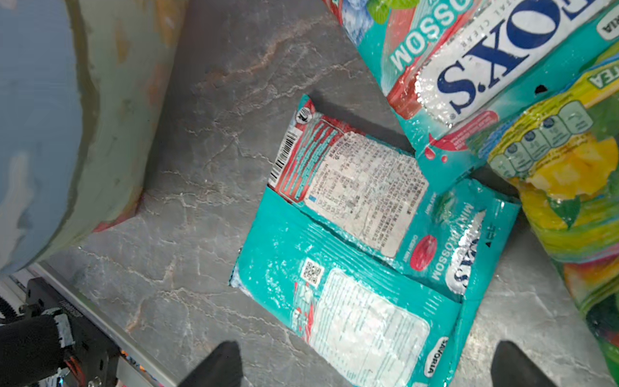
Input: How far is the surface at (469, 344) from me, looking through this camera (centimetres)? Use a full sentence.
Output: The camera is separated from the surface at (469, 344) by 16.4 cm.
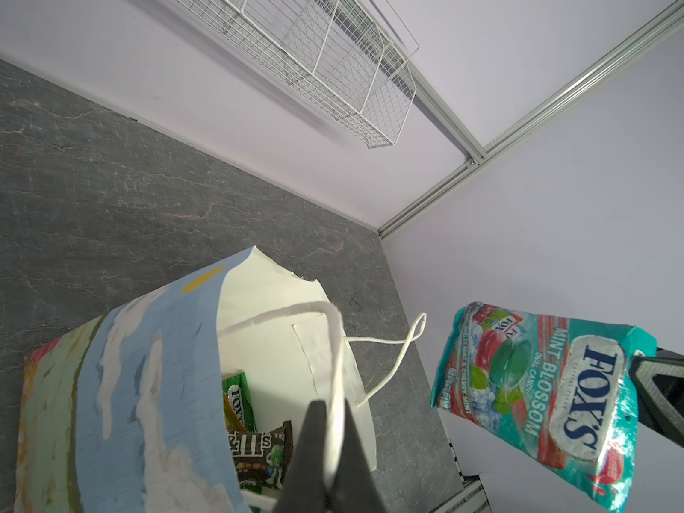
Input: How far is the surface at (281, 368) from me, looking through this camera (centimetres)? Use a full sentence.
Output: The camera is separated from the surface at (281, 368) by 30.4 cm.
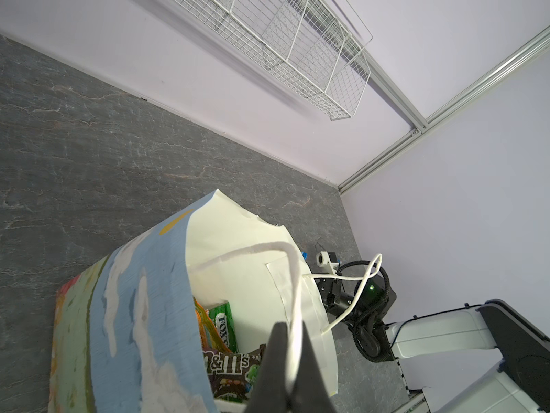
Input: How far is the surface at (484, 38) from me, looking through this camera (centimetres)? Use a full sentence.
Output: The camera is separated from the surface at (484, 38) by 59.8 cm.
